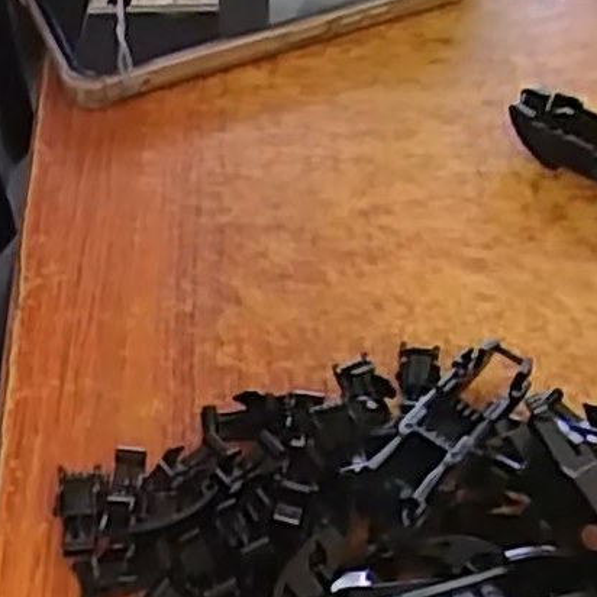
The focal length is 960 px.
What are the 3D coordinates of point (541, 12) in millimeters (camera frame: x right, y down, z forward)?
(95, -112, 393)

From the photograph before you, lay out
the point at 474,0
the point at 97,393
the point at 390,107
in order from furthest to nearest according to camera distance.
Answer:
1. the point at 474,0
2. the point at 390,107
3. the point at 97,393

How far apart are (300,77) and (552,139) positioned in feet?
0.314

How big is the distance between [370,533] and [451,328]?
0.079 m

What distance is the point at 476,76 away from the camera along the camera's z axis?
36.8cm

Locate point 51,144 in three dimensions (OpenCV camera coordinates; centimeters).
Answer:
(-8.8, -5.5, 33.9)

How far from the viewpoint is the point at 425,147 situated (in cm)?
34.4

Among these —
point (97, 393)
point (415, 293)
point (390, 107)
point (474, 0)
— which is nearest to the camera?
point (97, 393)

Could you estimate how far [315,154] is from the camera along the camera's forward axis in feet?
1.128

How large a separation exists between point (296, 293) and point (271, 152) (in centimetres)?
6.4

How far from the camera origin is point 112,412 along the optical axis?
27.5 cm

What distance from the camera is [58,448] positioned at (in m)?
0.267

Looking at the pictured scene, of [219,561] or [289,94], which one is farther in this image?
[289,94]

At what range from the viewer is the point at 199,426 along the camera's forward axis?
10.66 inches

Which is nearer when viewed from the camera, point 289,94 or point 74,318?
point 74,318

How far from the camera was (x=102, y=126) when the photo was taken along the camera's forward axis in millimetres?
346

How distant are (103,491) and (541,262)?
0.520 ft

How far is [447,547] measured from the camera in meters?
0.242

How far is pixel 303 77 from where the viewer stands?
1.203ft

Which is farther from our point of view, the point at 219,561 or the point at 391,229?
the point at 391,229

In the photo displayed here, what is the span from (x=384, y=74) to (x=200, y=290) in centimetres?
12.1

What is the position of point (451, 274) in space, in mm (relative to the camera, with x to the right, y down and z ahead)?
(49, -7, 310)

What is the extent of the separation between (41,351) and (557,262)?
166mm
